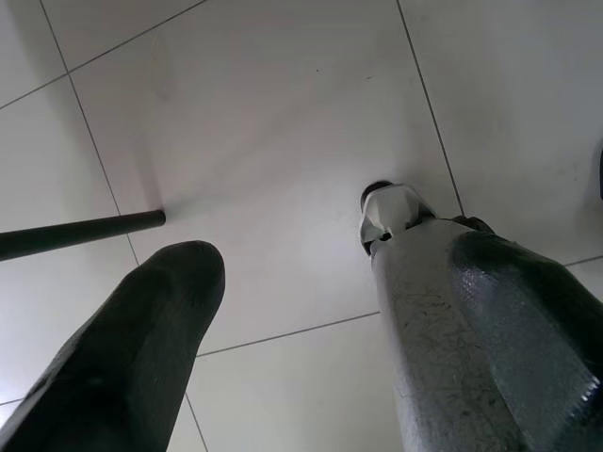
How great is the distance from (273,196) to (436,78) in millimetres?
295

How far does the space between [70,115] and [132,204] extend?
0.622ft

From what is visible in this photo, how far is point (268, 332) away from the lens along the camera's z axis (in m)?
0.65

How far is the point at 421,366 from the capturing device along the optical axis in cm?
11.7

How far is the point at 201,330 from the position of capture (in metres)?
0.09

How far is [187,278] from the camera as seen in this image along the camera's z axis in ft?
0.27

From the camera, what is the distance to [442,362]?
4.54 inches

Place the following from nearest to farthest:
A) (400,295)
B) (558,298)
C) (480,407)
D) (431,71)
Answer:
1. (558,298)
2. (480,407)
3. (400,295)
4. (431,71)

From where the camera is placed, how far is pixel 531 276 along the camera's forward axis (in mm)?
71

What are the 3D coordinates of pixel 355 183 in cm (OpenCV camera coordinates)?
(7.7, -6.3, 57.7)

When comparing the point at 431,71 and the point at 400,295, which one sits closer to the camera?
the point at 400,295

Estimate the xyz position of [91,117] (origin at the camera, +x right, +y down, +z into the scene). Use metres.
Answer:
(-0.370, -0.188, 0.657)

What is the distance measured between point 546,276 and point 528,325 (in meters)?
0.01

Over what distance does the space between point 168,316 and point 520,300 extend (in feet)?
0.22

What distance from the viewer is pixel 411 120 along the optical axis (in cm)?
54.5

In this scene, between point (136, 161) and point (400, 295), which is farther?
point (136, 161)

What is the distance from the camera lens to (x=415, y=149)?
550mm

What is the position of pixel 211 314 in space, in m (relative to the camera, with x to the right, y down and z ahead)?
(-0.022, 0.021, 0.090)

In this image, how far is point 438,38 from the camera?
52.7cm

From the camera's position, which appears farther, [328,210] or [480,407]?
[328,210]

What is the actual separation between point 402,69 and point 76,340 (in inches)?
22.11

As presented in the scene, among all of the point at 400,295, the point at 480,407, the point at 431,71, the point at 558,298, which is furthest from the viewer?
the point at 431,71

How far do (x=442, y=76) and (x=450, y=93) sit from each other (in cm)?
2.7
